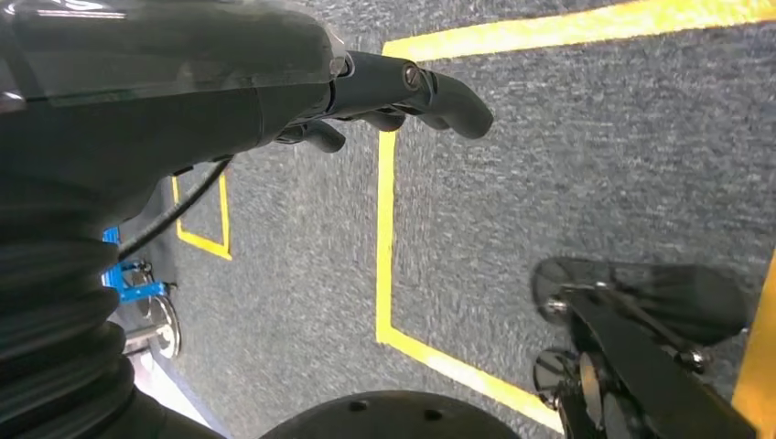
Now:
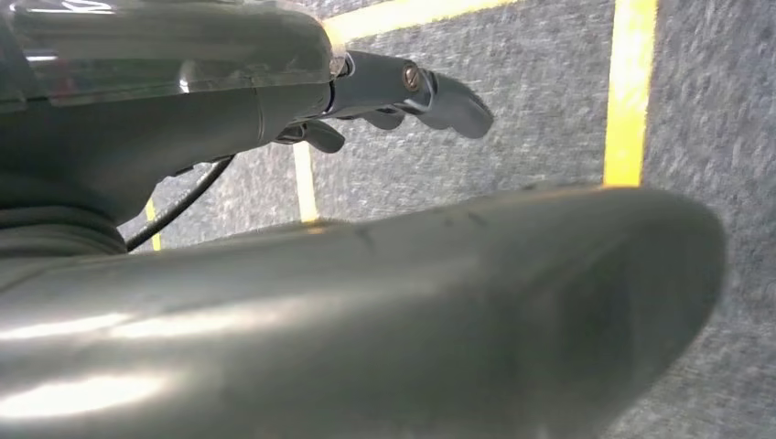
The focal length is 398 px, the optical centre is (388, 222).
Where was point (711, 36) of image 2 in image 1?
out of view
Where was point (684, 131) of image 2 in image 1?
out of view
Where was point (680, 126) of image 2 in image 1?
out of view
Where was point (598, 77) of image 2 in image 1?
out of view
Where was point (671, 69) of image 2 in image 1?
out of view
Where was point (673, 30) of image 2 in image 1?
out of view
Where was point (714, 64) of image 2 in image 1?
out of view
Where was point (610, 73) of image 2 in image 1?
out of view
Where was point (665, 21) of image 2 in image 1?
out of view
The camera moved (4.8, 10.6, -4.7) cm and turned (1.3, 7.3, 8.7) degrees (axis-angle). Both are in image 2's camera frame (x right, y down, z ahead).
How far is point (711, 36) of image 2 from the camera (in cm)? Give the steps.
In image 1: out of view, so can't triangulate
Depth ≈ 32.2 cm
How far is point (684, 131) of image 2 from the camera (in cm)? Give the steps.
In image 1: out of view, so can't triangulate
Depth ≈ 34.6 cm
